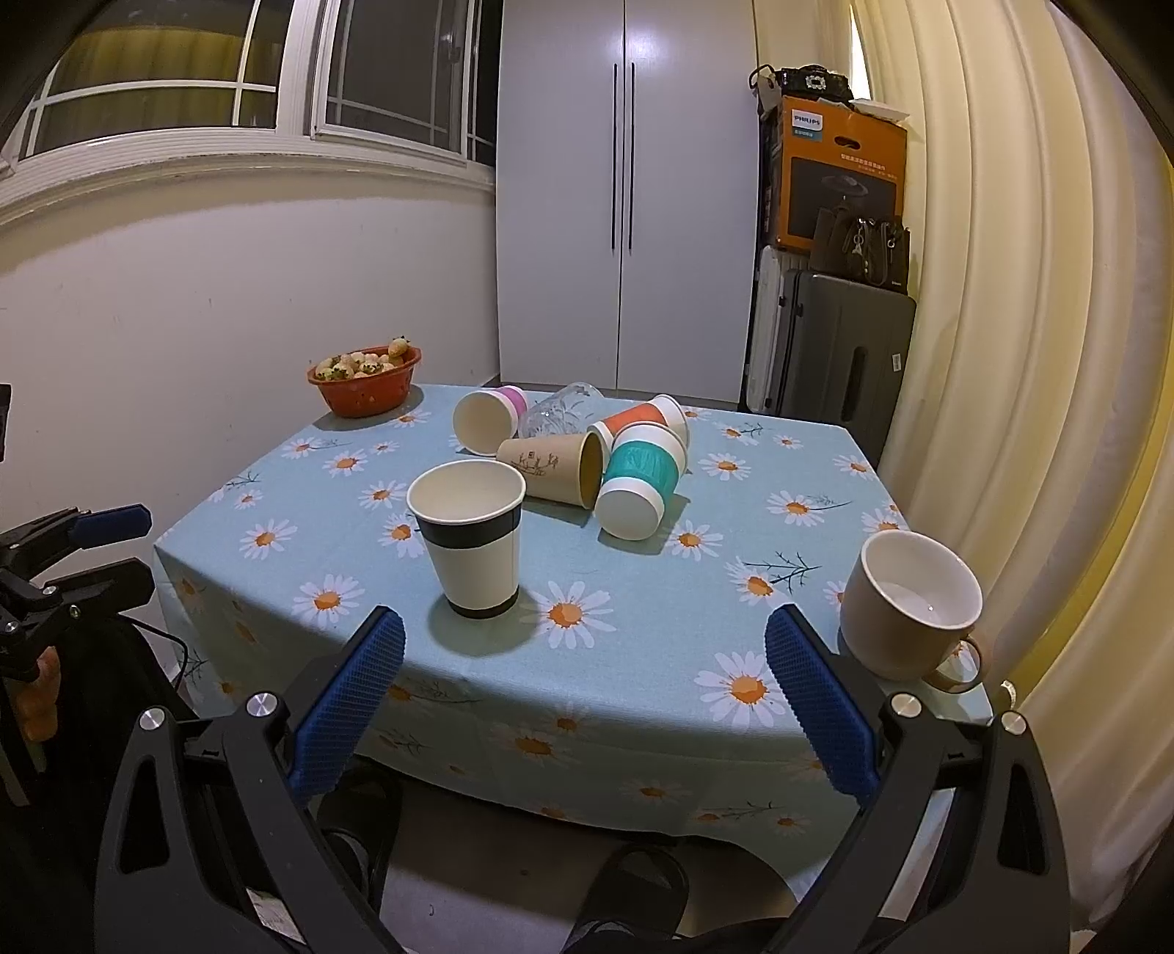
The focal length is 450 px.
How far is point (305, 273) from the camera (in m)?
0.779
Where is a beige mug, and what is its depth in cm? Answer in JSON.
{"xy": [907, 574], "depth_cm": 27.3}
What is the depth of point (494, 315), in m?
1.814
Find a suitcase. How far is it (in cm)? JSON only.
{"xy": [841, 339], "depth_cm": 104.6}
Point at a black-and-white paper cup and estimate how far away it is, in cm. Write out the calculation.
Pixel: (462, 494)
Opposite edges: (457, 612), (468, 460)
Span in the image = √((468 - 457)² + (612 - 460)²) = 152 px
True span ≈ 10.5 cm
Depth = focal length · true span / span in the image = 450 · 10.5 / 152 = 31.1 cm
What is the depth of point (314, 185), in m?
0.703
